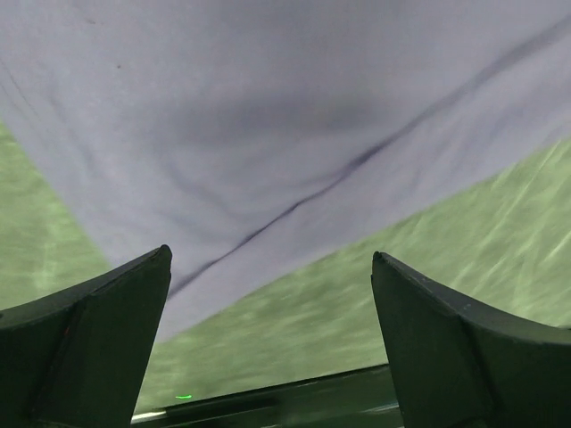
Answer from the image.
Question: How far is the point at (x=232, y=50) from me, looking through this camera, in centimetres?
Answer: Close to 18.8 cm.

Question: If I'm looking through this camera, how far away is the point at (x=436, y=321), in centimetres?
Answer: 8.5 cm from the camera.

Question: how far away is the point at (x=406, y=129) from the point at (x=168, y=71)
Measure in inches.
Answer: Somewhere around 6.0 in.

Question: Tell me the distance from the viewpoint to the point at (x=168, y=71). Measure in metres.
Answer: Depth: 0.188 m.

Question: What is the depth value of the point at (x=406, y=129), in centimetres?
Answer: Around 23.0 cm.

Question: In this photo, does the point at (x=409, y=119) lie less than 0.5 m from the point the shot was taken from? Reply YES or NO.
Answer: YES.

